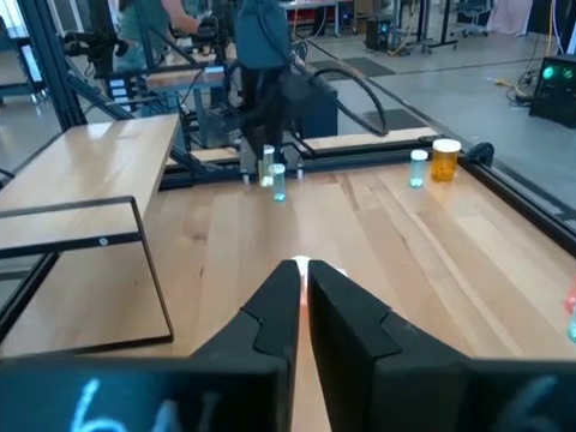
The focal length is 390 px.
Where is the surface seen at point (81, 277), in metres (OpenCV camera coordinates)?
(-0.297, 0.089, 0.538)

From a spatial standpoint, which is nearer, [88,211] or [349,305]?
[349,305]

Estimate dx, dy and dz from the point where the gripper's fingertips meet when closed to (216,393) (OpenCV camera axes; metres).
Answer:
(-0.010, -0.002, -0.076)

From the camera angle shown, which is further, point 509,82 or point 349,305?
point 509,82

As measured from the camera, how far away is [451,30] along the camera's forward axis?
6438 millimetres

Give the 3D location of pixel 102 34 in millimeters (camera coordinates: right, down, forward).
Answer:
(-938, -920, 1888)

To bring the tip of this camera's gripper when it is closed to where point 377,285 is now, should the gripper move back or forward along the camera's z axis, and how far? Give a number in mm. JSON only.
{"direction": "forward", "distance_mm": 387}

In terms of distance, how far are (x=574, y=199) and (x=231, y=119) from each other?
2593 millimetres

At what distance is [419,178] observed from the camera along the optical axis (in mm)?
712

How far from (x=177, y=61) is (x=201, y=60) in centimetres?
15.5

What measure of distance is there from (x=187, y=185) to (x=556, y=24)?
15.808 ft

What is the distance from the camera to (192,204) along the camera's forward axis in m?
0.71

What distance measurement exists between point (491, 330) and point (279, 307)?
1.396ft

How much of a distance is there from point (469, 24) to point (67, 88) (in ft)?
23.32

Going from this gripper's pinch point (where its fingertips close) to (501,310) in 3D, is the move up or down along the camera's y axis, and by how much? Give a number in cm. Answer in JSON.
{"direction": "down", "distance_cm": 8.8}

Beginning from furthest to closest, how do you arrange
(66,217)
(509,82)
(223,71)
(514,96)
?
(509,82) → (514,96) → (223,71) → (66,217)

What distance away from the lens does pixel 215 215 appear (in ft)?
2.19

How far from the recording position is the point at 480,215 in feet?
2.03

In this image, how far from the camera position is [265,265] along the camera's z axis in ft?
1.78

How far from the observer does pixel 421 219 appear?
62.3 cm

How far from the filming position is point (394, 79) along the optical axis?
202.63 inches

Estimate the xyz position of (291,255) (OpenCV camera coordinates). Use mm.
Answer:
(3, 56, 561)

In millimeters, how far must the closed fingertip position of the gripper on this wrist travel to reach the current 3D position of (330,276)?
17

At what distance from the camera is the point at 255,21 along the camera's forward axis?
41.1 centimetres

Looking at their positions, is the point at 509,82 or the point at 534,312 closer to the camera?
the point at 534,312

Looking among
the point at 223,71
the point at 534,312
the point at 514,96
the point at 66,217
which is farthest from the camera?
the point at 514,96

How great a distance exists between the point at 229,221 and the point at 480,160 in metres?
0.49
